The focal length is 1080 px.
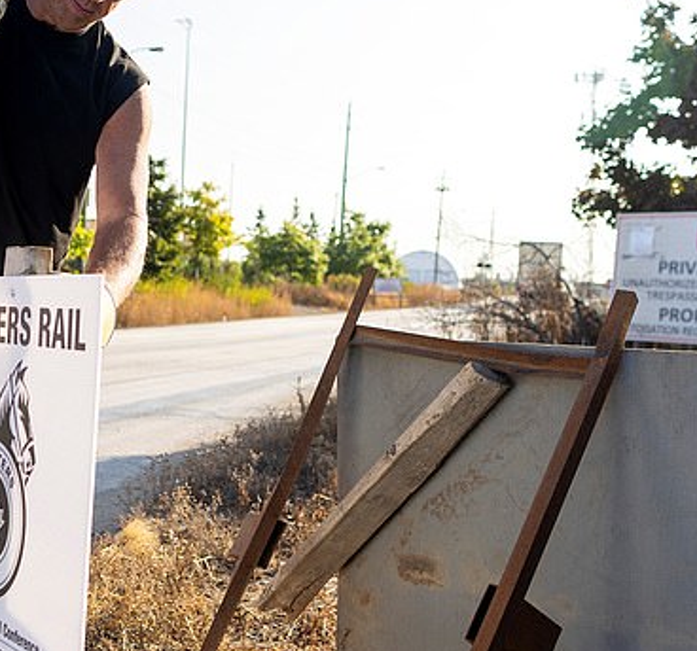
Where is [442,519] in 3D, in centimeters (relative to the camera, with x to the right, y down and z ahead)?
(24, 50, 277)

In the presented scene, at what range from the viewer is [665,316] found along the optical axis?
10190mm

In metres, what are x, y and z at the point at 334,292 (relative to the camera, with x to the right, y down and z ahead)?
(-0.74, -1.70, 55.44)

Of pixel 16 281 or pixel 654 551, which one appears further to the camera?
pixel 654 551

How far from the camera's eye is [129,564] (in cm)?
432

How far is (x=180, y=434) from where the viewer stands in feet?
29.4

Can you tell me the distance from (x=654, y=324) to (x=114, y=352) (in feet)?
33.2

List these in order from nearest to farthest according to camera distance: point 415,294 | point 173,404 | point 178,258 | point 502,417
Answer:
point 502,417, point 173,404, point 178,258, point 415,294

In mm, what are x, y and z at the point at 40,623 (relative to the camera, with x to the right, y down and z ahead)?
(-497, 482, 1732)

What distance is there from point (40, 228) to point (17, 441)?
1.11 meters

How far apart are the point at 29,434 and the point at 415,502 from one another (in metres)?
1.28

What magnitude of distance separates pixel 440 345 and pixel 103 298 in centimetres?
128

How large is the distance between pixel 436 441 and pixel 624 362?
54cm

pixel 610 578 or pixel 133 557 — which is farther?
pixel 133 557

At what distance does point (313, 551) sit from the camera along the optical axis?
2.89 metres

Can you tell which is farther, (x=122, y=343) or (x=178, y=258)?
(x=178, y=258)

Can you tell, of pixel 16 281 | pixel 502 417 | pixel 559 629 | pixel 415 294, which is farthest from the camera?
pixel 415 294

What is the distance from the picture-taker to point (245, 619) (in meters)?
4.09

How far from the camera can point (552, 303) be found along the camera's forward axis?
1050cm

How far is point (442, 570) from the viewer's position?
109 inches

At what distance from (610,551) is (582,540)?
7cm

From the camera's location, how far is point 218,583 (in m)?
4.47

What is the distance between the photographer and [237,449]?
6.85m
